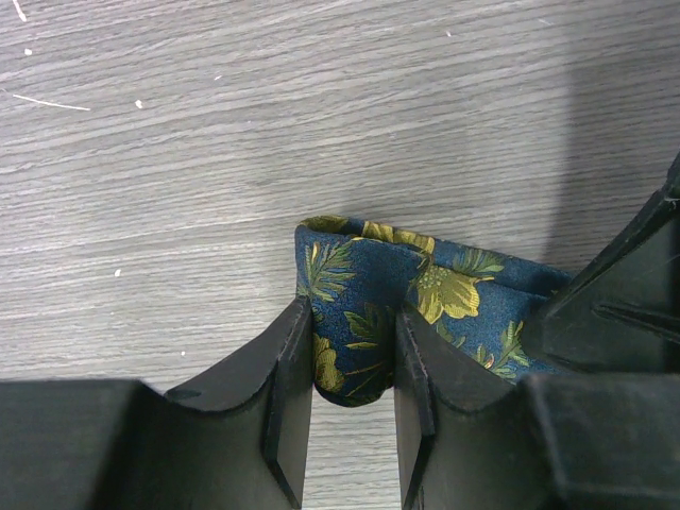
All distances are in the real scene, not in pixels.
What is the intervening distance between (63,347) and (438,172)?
0.184 meters

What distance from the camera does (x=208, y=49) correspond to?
0.188 metres

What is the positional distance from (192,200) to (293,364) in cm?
12.0

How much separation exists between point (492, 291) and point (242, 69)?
131 mm

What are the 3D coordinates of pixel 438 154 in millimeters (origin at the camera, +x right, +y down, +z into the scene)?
(38, -38, 175)

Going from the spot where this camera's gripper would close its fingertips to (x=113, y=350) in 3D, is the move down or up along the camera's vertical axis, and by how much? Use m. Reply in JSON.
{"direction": "down", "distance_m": 0.024}

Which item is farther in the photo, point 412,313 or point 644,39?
point 644,39

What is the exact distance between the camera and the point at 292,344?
10.0 centimetres

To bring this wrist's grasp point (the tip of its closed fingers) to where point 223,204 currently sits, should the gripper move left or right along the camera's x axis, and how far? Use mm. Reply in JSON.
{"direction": "left", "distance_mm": 52}

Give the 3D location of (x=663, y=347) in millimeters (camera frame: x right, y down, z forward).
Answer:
(84, 24, 114)

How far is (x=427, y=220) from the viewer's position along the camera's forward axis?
178mm

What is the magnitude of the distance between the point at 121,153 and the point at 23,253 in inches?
2.65

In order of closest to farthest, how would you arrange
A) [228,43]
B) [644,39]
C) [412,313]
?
[412,313], [644,39], [228,43]

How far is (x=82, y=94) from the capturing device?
199 mm

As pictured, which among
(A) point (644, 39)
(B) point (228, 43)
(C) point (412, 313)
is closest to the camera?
(C) point (412, 313)

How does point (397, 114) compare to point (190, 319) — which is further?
point (190, 319)

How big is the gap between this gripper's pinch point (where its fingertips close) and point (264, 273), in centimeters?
5.7

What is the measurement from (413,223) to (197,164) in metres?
0.093

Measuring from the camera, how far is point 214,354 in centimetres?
20.0

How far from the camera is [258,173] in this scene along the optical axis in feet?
0.619

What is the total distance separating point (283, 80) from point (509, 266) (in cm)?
11.4

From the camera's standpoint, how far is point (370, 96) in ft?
0.582

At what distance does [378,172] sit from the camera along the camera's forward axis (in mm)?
180

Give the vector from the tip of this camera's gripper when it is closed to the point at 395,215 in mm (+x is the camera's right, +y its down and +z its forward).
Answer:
(18, -34, 31)

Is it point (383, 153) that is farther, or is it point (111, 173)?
point (111, 173)

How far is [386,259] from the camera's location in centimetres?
12.7

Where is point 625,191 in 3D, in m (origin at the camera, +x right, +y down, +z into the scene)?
(0.105, -0.023, 0.164)
